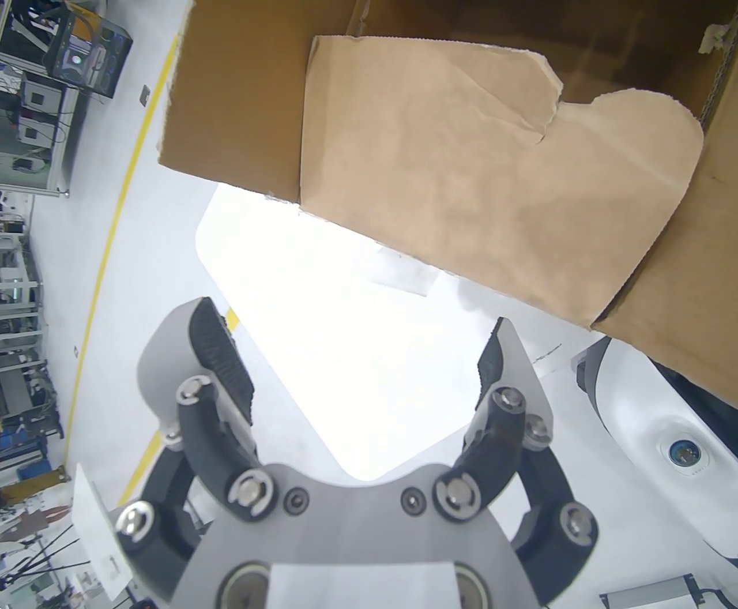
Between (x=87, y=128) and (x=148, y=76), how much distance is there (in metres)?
1.085

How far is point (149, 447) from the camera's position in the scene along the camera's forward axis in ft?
7.004

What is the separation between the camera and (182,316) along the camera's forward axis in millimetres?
93

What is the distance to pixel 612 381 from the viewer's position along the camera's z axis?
52.7 centimetres

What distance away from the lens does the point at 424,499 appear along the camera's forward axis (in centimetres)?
5.9

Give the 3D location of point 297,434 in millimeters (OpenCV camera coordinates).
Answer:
(-304, 639, 1370)

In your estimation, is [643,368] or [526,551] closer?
[526,551]

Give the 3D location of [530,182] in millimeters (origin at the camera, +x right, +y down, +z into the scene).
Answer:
(97, -70, 150)

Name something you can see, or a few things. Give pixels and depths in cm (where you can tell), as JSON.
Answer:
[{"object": "cardboard box", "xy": [231, 98]}, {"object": "white table", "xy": [346, 404], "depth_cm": 43.7}]

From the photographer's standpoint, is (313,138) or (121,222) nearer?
(313,138)

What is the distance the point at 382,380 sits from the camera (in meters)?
0.404

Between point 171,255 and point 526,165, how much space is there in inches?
78.06

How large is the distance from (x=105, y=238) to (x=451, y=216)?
291.9 centimetres

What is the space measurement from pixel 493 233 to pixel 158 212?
2.123 m

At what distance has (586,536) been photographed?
2.34 inches

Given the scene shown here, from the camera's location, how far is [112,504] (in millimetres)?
2856

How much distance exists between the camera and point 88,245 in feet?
7.600

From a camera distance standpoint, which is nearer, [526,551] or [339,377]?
[526,551]
